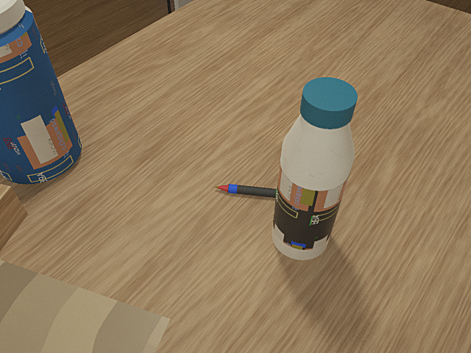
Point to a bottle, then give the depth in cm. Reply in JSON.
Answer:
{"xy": [314, 168], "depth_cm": 25.0}

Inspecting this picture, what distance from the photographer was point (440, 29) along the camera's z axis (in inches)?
21.60

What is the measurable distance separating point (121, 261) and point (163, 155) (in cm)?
11.4

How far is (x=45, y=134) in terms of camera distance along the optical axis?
1.115ft

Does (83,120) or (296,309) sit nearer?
(296,309)

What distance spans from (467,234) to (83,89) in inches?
15.74

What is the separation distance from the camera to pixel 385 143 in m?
0.410

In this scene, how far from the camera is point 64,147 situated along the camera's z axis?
363mm

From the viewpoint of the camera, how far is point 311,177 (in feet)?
0.833

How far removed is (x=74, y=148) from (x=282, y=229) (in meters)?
0.202

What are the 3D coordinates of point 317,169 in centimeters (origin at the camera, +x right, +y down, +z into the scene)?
(4.8, -0.4, 24.9)

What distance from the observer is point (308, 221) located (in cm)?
28.7

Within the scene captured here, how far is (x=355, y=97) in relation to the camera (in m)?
0.231

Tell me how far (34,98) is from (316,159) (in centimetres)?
21.4

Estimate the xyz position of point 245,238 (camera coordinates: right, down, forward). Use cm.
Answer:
(0.8, 5.0, 33.8)

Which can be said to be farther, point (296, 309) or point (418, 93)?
point (418, 93)

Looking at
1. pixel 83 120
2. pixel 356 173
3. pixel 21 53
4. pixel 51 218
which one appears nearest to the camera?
pixel 21 53

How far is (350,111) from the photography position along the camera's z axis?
22.9cm
